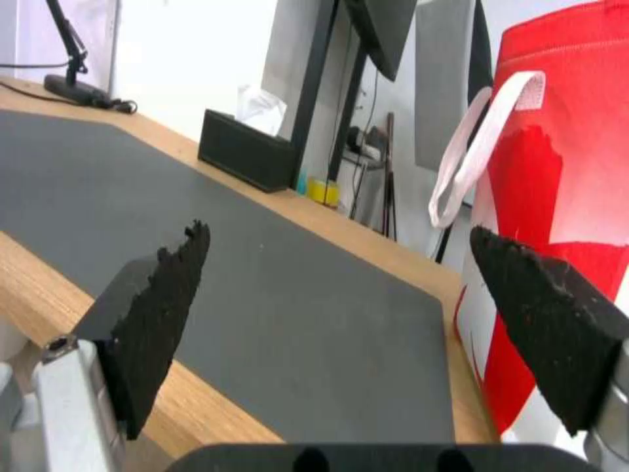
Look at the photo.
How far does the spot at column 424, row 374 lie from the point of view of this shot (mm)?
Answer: Somewhere near 358 mm.
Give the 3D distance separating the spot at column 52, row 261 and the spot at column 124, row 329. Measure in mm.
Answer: 286 mm
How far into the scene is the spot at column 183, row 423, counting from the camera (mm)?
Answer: The camera is 221 mm from the spot at column 183, row 423.
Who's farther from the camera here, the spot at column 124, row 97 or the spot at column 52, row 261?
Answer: The spot at column 124, row 97 is more distant.
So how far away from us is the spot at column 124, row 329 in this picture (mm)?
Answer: I'd say 78 mm.
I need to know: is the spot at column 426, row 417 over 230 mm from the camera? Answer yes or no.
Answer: Yes
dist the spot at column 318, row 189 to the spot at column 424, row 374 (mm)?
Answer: approx 944 mm
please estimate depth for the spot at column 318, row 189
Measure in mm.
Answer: It's 1261 mm away.
